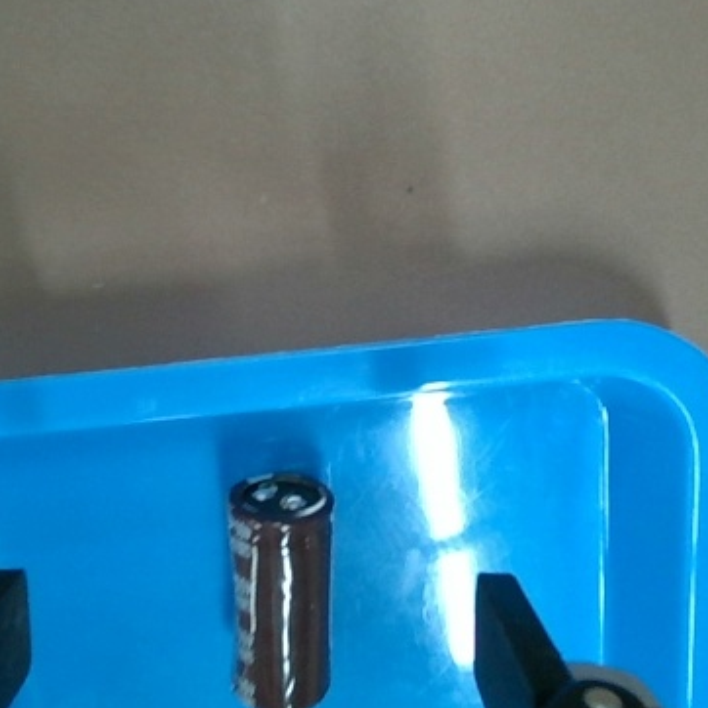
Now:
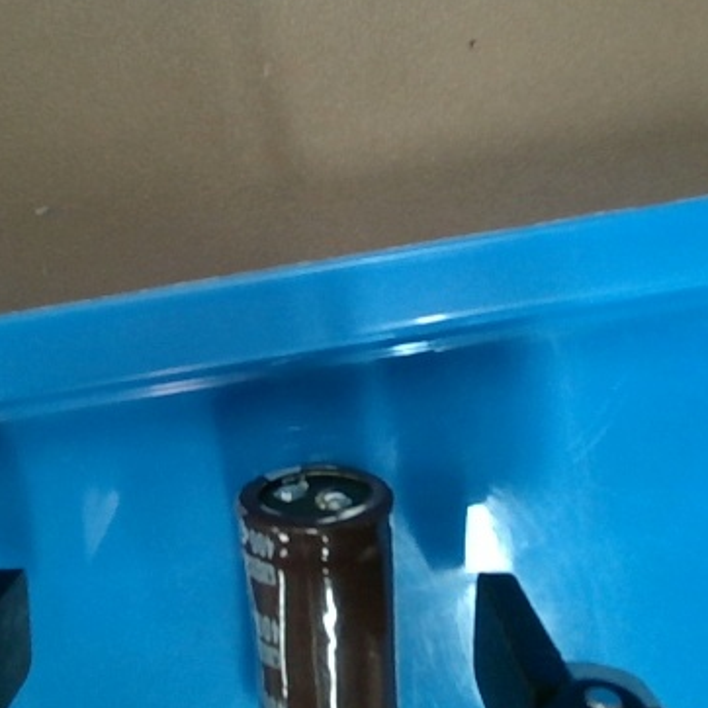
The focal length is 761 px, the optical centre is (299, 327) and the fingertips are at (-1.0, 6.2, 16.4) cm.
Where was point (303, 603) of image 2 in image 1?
[268, 572]
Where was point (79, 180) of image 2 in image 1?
[124, 267]
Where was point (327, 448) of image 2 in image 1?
[292, 460]
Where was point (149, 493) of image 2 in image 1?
[164, 486]
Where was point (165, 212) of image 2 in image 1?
[186, 291]
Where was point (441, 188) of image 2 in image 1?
[385, 286]
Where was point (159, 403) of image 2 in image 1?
[175, 427]
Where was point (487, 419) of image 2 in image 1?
[408, 447]
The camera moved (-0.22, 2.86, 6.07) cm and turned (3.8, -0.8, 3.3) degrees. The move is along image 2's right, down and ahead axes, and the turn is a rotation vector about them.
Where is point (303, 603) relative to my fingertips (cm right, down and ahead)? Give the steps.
Match in image 1: (268, 572)
Lens distortion: small
Without the rotation = (268, 572) rotated by (-3.8, 0.8, -3.3) degrees = (294, 630)
Shift in y = 630 - 603 = 27 px
Pixels from centre = 630 - 327 = 303 px
Depth = (focal length · move down - pixels from centre · move ahead) / shift = (761 · 2.86 - 303 · 6.07) / 27 = (2176.46 - 1839.21) / 27 = 337.25 / 27 = 12.5 cm
Right of the camera = (x - centre x) · depth / focal length = (303 - 299) · 12.5 / 761 = 0.1 cm
Down from the camera = (y - centre y) · depth / focal length = (603 - 327) · 12.5 / 761 = 4.5 cm
From the fingertips = (right, down, depth) - fingertips = (0.1, 4.5, 12.5) - (-1.0, 6.2, 16.4) = (1.1, -1.7, -3.9) cm
Would the fingertips close on that exact spot? no
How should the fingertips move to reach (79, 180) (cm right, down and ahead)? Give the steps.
Match in image 1: (124, 267)
Lens distortion: small
Without the rotation = (124, 267) rotated by (-3.8, 0.8, -3.3) degrees = (134, 327)
Shift in y = 327 - 180 = 147 px
Pixels from centre = 327 - 327 = 0 px
Depth = (focal length · move down - pixels from centre · move ahead) / shift = (761 · 2.86 - 0 · 6.07) / 147 = (2176.46 - 0) / 147 = 2176.46 / 147 = 14.8 cm
Right of the camera = (x - centre x) · depth / focal length = (79 - 299) · 14.8 / 761 = -4.3 cm
Down from the camera = (y - centre y) · depth / focal length = (180 - 327) · 14.8 / 761 = -2.9 cm
From the fingertips = (right, down, depth) - fingertips = (-4.3, -2.9, 14.8) - (-1.0, 6.2, 16.4) = (-3.3, -9.1, -1.6) cm
Would the fingertips close on that exact spot? no
